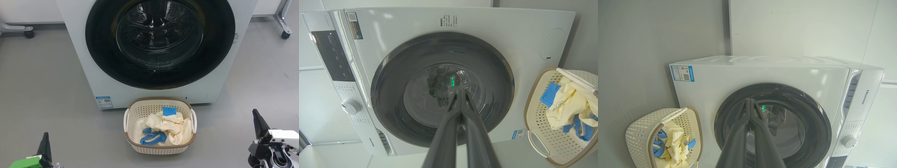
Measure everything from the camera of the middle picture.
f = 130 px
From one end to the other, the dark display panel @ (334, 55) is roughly 5 in.
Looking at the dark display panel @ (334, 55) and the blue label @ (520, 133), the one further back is the blue label.
